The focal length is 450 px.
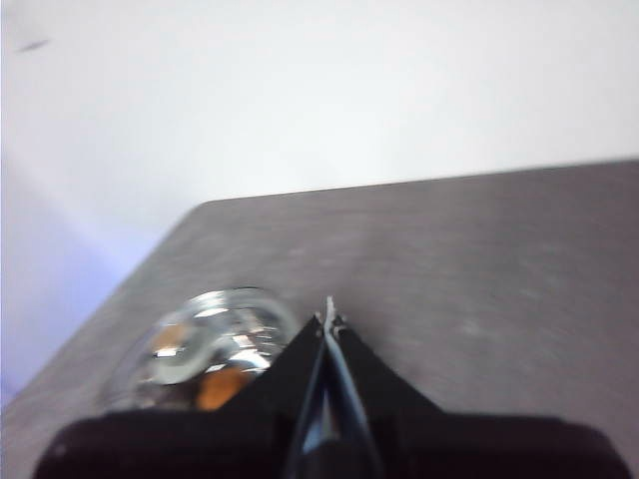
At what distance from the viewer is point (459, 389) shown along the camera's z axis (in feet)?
1.66

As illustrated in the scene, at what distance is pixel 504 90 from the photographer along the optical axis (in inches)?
27.10

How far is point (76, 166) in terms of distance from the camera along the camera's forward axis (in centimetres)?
130.6

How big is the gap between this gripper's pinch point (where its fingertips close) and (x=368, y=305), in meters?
0.53

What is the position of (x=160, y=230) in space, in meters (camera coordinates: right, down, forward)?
(-0.507, -0.025, 1.367)

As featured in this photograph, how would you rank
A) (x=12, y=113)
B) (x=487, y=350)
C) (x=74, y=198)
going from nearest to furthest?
(x=487, y=350) → (x=12, y=113) → (x=74, y=198)

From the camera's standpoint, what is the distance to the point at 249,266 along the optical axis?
859mm

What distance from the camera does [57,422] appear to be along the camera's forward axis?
71.6 centimetres

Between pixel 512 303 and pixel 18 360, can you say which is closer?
pixel 512 303

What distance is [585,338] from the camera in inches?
19.41

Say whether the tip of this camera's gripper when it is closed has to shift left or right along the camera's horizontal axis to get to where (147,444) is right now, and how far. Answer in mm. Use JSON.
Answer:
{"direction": "left", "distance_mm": 21}

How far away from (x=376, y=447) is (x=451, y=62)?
2.345ft

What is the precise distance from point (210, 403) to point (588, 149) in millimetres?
651

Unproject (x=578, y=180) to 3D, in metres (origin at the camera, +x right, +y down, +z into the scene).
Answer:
(0.382, -0.088, 0.689)

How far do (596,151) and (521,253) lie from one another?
0.23 m

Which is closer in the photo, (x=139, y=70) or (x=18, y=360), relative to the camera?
(x=139, y=70)

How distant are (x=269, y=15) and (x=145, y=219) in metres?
0.81

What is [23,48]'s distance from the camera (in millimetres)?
1038

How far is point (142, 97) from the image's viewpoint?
1005 millimetres

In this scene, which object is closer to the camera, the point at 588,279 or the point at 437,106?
the point at 588,279

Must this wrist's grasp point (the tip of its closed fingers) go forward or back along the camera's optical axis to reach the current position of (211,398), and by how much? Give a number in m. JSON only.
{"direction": "forward", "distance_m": 0.357}

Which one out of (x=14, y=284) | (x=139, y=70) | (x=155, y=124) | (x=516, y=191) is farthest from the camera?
(x=14, y=284)

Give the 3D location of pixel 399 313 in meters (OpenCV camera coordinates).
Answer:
(0.100, 0.105, 0.623)

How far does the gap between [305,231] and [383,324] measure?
31.9cm

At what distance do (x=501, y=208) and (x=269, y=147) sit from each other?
49.9cm

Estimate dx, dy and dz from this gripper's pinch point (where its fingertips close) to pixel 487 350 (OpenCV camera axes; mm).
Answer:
(188, 106, 395)

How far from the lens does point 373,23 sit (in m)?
0.70
